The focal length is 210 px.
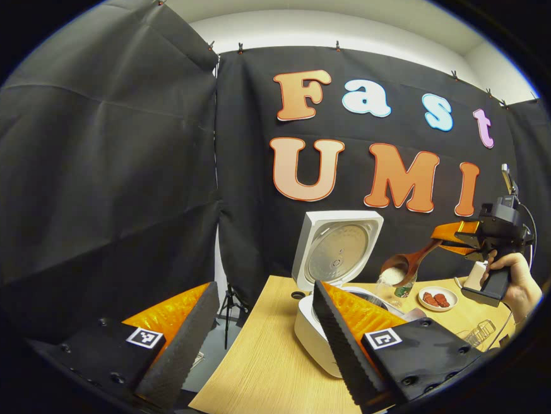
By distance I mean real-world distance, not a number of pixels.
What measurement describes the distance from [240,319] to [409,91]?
1.828 meters

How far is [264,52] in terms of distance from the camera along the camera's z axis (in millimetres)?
799

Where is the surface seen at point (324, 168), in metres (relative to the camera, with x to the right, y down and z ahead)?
(0.216, -0.189, 0.845)

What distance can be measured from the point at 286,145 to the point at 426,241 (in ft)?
2.781

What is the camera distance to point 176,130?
2.037ft

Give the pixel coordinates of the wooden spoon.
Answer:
(407, 264)

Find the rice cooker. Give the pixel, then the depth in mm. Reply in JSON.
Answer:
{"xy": [315, 337], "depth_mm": 347}

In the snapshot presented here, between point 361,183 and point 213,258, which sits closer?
point 361,183

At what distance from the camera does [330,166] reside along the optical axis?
83.6cm

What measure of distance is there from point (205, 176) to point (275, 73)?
692 mm

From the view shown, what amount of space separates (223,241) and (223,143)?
57.9cm

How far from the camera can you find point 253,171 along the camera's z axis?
0.973 m

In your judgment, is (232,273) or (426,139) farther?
(232,273)

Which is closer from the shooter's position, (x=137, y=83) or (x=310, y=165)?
(x=137, y=83)

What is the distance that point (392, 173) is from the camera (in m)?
0.758

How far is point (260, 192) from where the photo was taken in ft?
3.260

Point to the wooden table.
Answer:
(271,371)

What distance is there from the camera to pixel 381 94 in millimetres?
717

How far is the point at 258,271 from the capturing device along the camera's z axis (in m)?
1.106

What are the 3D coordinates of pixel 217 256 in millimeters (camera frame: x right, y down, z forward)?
(-323, 320, 1068)
